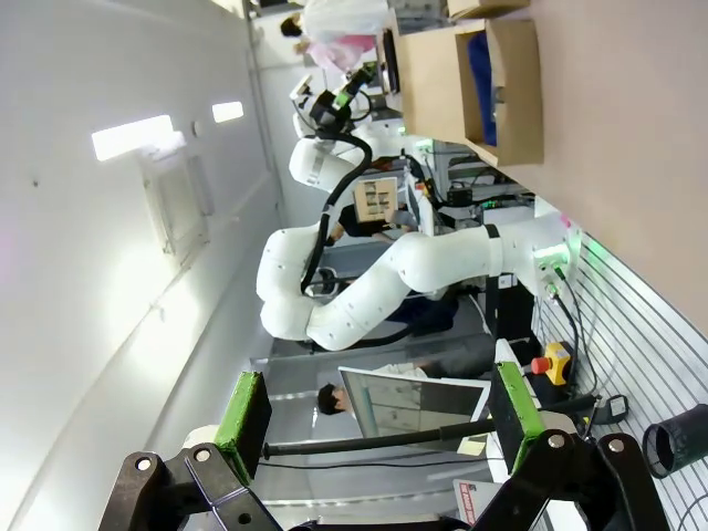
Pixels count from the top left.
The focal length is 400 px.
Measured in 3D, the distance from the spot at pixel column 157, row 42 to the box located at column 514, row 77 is 3.08 m.
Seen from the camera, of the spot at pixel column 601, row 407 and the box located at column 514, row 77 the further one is the spot at pixel column 601, row 407.
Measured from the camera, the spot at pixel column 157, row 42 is 2.53 m away.
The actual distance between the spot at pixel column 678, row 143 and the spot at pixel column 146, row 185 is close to 2.80 m.
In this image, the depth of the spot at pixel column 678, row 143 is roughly 0.28 m.
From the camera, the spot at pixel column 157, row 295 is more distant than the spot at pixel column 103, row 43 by 0.67 m.
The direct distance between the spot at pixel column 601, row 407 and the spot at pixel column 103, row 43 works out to 2.97 m.
